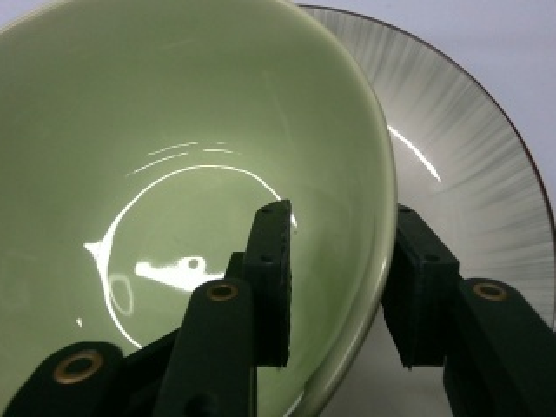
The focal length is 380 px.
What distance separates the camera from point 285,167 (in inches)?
4.55

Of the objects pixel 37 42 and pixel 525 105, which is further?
pixel 525 105

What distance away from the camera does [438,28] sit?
0.533 ft

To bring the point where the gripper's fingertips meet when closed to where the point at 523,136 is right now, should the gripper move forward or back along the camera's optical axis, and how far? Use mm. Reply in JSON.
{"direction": "forward", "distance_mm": 26}

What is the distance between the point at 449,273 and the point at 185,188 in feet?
0.30

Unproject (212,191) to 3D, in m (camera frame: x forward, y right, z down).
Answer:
(0.129, -0.022, -0.006)

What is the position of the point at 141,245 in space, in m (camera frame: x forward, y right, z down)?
(0.123, -0.043, 0.012)

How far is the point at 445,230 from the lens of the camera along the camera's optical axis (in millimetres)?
124

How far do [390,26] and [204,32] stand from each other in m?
0.07

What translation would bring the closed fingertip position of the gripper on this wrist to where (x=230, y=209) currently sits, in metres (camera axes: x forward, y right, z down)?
(0.014, -0.031, -0.006)

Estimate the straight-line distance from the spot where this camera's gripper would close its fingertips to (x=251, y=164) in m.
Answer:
0.04

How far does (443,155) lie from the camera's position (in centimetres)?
12.8

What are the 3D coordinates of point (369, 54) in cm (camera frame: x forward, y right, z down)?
(13.8, 3.4, -5.7)

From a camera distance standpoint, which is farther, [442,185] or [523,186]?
[442,185]

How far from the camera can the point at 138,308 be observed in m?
0.11

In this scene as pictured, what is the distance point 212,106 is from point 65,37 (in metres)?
0.04

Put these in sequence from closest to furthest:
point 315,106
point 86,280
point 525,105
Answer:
point 315,106
point 86,280
point 525,105

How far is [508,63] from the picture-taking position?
150 mm

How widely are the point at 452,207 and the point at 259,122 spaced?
0.07 meters

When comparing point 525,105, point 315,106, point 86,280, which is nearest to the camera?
point 315,106

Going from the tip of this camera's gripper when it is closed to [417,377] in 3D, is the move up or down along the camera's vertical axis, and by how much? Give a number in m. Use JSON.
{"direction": "down", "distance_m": 0.044}

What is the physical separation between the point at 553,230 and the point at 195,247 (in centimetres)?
10.4

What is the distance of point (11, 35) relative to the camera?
0.09 metres

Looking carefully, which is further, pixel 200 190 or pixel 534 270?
pixel 200 190

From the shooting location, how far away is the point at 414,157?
0.13 metres

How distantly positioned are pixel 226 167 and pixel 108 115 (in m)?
0.04

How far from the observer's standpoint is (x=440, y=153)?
0.13 metres
